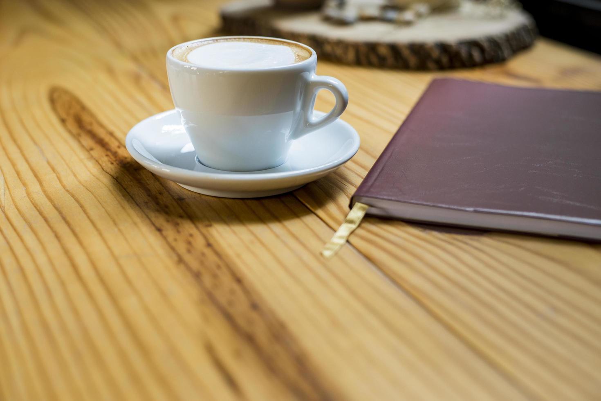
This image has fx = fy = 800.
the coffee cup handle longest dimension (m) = 0.044
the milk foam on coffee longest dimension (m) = 0.084
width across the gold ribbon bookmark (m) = 0.007
